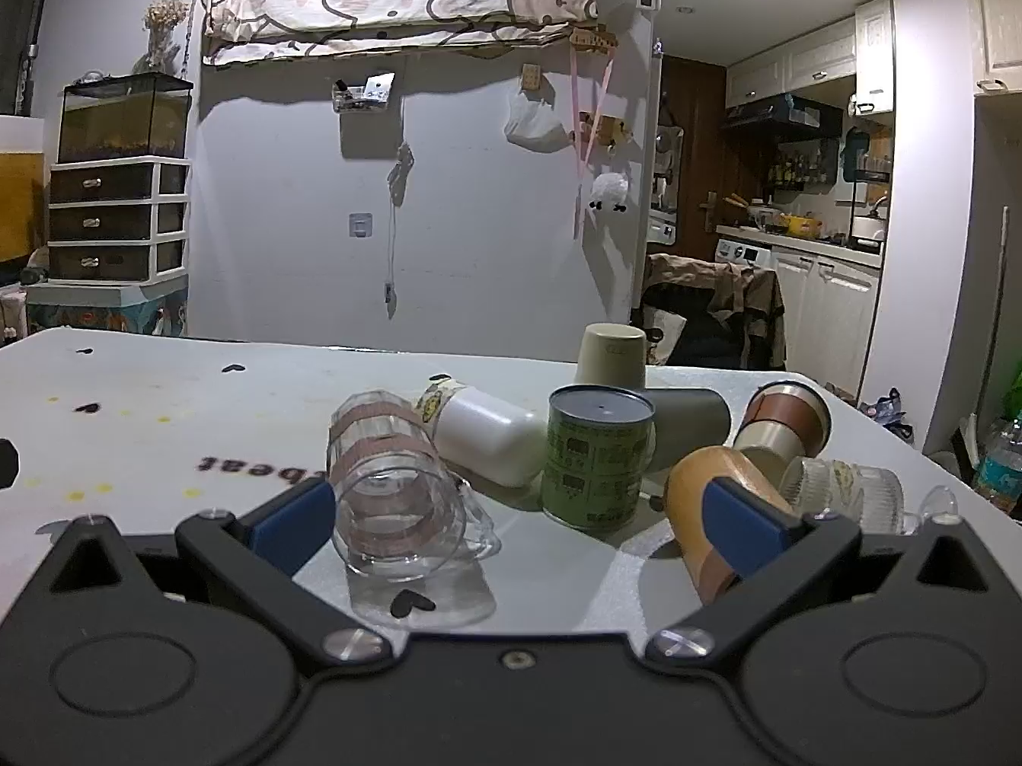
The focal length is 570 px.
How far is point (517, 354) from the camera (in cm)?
137.4
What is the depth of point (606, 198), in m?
1.26
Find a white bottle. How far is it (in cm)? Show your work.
Position in the image: (479, 432)
Edge pixels: (465, 469), (496, 397)
Span in the image = √((496 - 465)² + (469 - 397)²) = 78 px
Physical span ≈ 6.0 cm
Distance from the camera = focal length × physical span / span in the image = 570 × 6.0 / 78 = 43.8 cm
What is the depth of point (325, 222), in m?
1.27
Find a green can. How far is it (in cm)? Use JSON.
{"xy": [602, 429], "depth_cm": 35.6}
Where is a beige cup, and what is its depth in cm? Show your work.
Position in the image: (614, 350)
Edge pixels: (580, 351), (645, 358)
Span in the image = √((645 - 580)² + (358 - 351)²) = 65 px
Physical span ≈ 5.8 cm
Distance from the camera = focal length × physical span / span in the image = 570 × 5.8 / 65 = 50.9 cm
